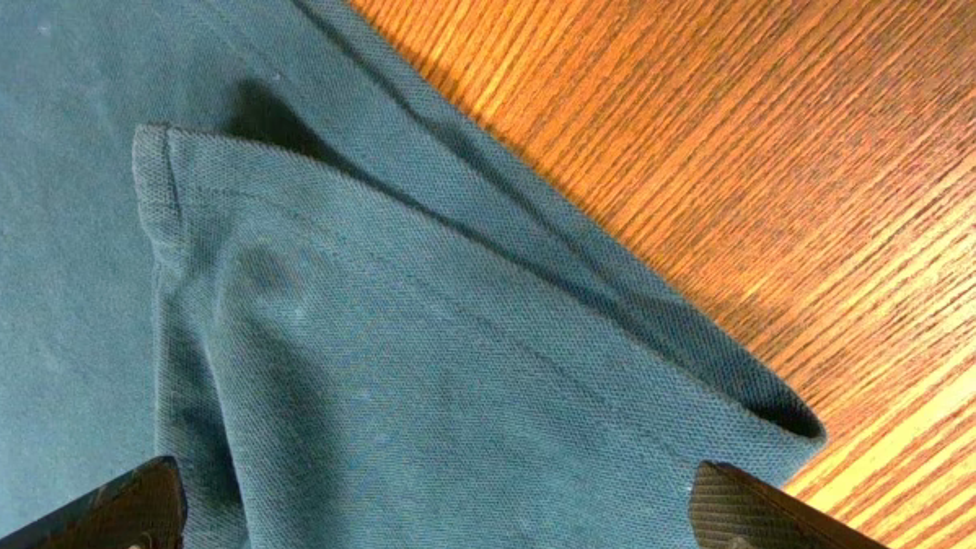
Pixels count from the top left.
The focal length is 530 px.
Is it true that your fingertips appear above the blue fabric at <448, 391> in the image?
no
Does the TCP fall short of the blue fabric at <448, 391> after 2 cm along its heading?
yes
